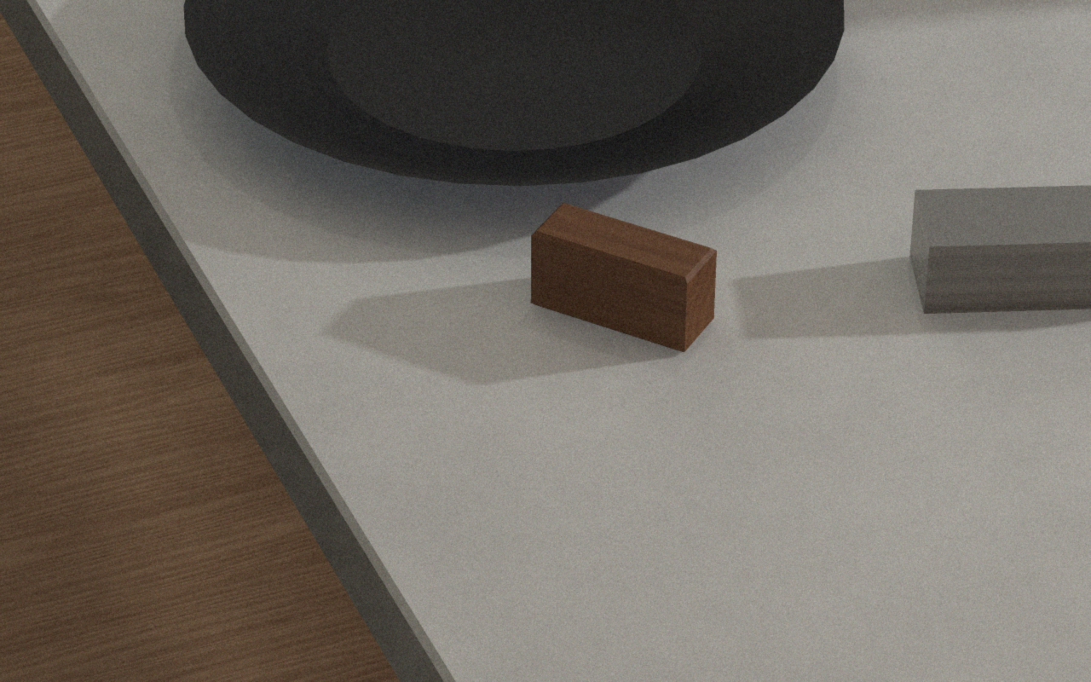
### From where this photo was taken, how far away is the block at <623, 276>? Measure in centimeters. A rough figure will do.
102 cm

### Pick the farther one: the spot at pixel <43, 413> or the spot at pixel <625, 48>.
the spot at pixel <43, 413>

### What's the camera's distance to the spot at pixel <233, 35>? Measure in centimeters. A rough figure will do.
113 cm

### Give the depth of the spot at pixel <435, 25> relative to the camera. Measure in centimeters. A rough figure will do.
116 cm

